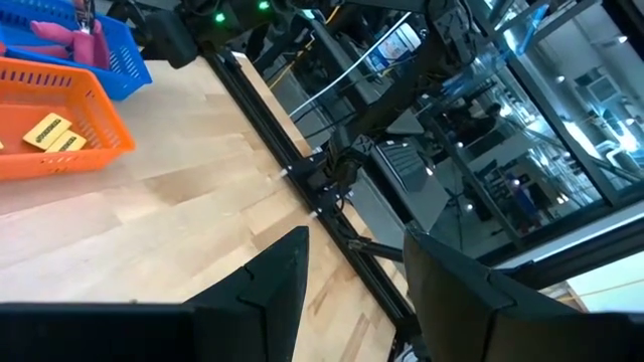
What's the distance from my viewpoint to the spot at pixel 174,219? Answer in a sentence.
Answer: From where the picture was taken, the spot at pixel 174,219 is about 0.425 m away.
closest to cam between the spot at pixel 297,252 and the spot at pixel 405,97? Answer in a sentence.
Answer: Looking at the spot at pixel 297,252 and the spot at pixel 405,97, what sits nearer the lens is the spot at pixel 297,252.
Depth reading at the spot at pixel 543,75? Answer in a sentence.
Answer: The spot at pixel 543,75 sits 3.094 m from the camera.
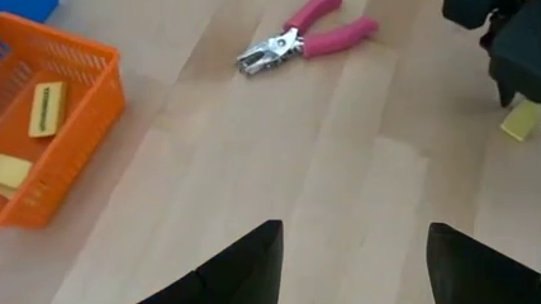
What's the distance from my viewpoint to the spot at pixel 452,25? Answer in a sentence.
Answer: From where the picture was taken, the spot at pixel 452,25 is about 0.407 m away.
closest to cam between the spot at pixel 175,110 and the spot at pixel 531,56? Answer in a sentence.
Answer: Looking at the spot at pixel 175,110 and the spot at pixel 531,56, what sits nearer the lens is the spot at pixel 531,56.
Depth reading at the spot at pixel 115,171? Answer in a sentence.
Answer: The spot at pixel 115,171 sits 0.350 m from the camera.
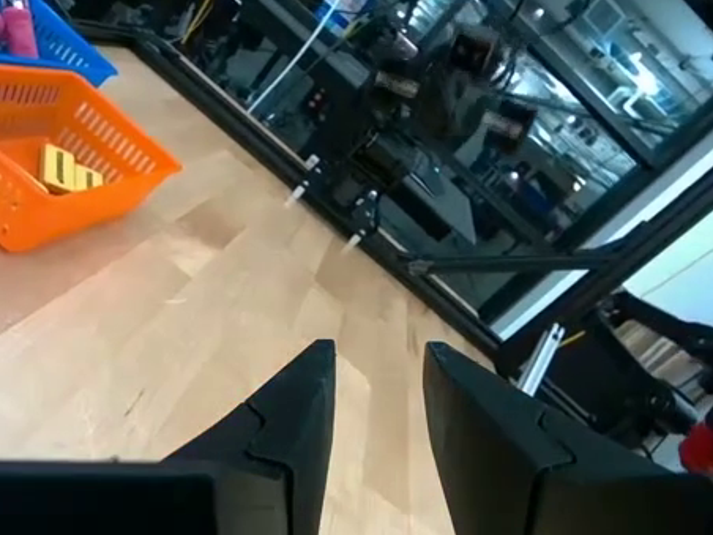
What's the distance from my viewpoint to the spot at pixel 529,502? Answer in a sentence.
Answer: From where the picture was taken, the spot at pixel 529,502 is about 0.062 m away.
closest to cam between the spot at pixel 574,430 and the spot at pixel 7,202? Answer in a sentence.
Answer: Looking at the spot at pixel 574,430 and the spot at pixel 7,202, what sits nearer the lens is the spot at pixel 574,430.
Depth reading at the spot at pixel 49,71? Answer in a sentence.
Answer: The spot at pixel 49,71 sits 0.362 m from the camera.
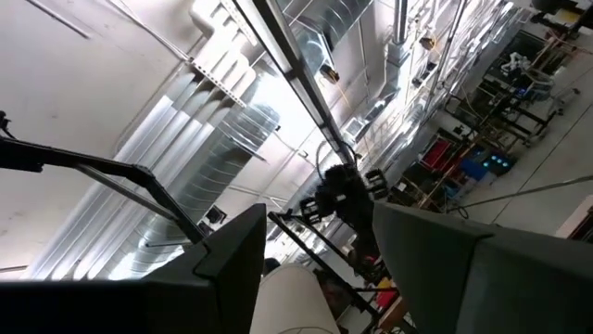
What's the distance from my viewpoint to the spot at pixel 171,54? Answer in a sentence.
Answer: From where the picture was taken, the spot at pixel 171,54 is about 2.186 m away.
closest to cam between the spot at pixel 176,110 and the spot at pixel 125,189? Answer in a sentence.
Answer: Looking at the spot at pixel 176,110 and the spot at pixel 125,189, what sits nearer the lens is the spot at pixel 125,189.
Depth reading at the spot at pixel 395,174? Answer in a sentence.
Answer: The spot at pixel 395,174 sits 5.729 m from the camera.
